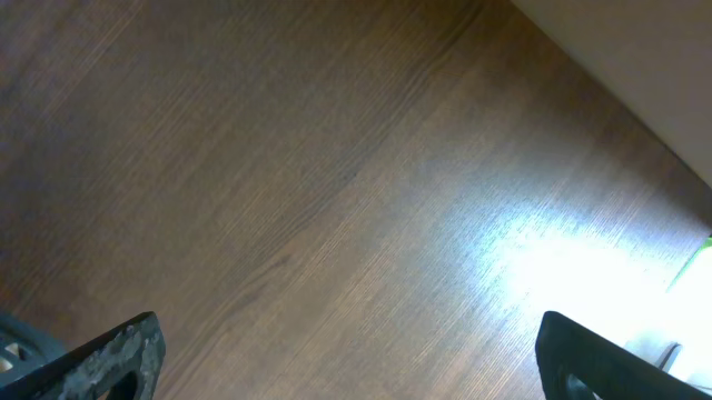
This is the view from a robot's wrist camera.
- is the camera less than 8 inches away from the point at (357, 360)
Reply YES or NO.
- NO.
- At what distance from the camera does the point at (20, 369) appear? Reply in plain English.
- The depth at the point at (20, 369) is 13.2 inches.
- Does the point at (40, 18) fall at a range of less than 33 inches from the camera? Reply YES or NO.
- YES.
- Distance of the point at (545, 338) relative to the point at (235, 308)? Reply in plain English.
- Between the point at (235, 308) and the point at (545, 338), the distance is 13.7 inches.
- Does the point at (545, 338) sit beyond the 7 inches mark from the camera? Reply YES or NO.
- NO.
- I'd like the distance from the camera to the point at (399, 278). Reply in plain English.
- As far as I can tell, the point at (399, 278) is 15.7 inches from the camera.
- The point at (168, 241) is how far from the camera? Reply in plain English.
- Relative to the camera, the point at (168, 241) sits at a depth of 14.6 inches.
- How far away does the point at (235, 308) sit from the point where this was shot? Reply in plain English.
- The depth of the point at (235, 308) is 15.0 inches.
